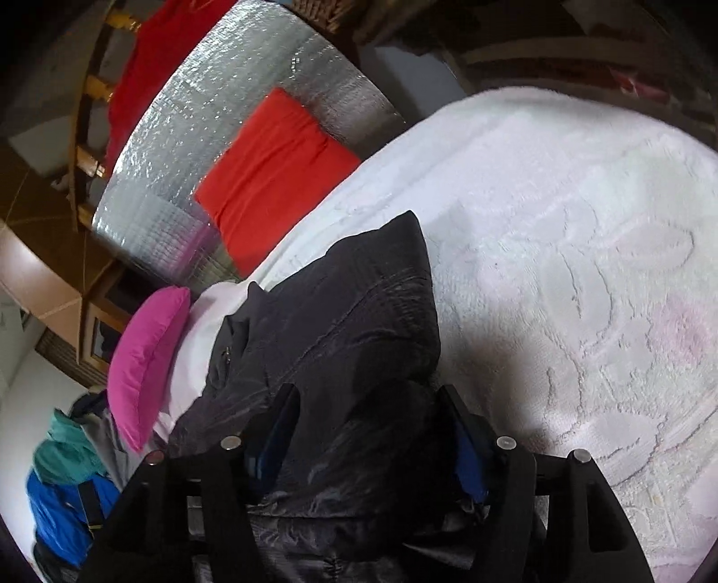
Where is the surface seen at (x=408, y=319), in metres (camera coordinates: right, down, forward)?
(0.022, 0.002, 0.135)

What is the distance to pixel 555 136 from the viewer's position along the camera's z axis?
160 millimetres

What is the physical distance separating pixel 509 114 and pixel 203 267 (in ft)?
3.198

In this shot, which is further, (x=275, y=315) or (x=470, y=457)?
(x=275, y=315)

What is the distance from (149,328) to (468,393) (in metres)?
0.566

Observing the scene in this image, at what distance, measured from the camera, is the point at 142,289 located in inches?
31.26

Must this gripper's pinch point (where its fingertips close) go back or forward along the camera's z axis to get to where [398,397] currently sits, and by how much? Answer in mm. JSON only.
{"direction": "back", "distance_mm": 23}

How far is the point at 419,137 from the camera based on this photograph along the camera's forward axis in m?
0.347

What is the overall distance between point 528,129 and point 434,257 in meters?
0.178

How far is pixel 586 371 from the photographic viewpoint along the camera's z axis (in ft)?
0.296

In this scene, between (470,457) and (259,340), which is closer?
(470,457)

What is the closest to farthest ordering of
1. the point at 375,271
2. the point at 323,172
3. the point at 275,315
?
the point at 375,271 < the point at 275,315 < the point at 323,172

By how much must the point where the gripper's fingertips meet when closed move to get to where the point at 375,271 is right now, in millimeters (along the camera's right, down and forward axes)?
(6, -63, 34)

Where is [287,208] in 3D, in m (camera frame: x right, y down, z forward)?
(-0.162, -0.229, 0.540)

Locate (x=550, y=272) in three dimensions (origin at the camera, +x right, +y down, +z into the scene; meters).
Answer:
(0.101, -0.024, 0.124)

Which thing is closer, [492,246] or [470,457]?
[470,457]

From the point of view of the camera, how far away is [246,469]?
0.065 metres

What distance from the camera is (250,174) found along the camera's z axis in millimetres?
568

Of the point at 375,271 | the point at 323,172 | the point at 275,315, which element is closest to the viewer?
the point at 375,271

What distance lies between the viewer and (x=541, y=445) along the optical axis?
0.090 meters

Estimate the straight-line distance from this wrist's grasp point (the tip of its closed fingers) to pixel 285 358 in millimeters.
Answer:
99

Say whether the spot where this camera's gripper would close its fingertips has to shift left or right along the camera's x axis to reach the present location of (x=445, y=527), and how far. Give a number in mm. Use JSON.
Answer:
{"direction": "right", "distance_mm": 29}

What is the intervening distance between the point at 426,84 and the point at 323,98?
306mm

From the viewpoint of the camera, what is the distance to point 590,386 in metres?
0.086

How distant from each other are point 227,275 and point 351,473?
973 mm

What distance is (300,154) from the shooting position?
524mm

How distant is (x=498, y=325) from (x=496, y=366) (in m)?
0.023
